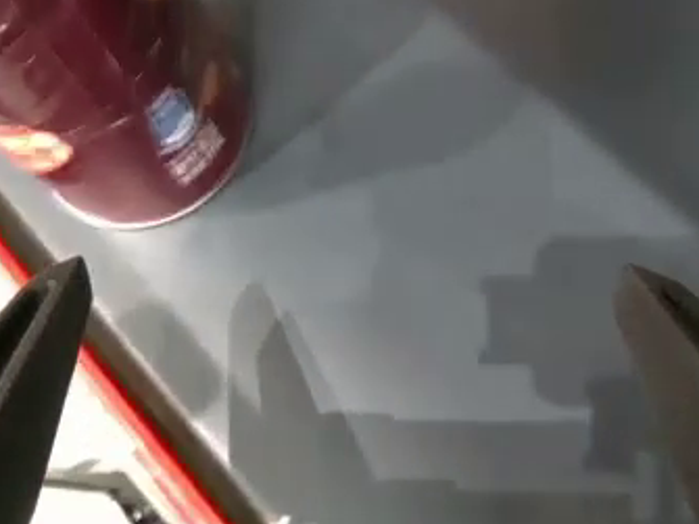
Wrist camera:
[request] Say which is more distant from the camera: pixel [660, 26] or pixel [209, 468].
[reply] pixel [660, 26]
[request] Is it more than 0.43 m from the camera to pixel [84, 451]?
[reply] no
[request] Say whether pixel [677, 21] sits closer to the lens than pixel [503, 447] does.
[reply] no
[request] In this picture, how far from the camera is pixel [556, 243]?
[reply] 0.201 m
